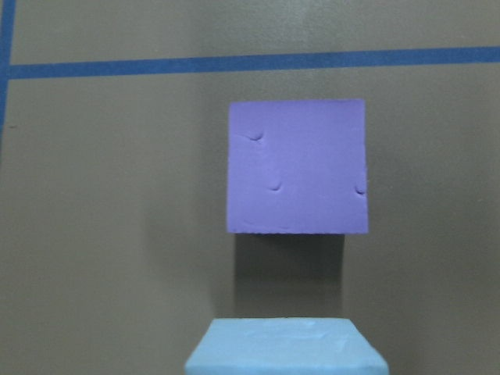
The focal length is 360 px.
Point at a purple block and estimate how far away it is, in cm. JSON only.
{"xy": [298, 173], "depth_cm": 16.0}
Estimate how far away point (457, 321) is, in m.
0.20
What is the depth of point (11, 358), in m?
0.23
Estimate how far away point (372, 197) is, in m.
0.21
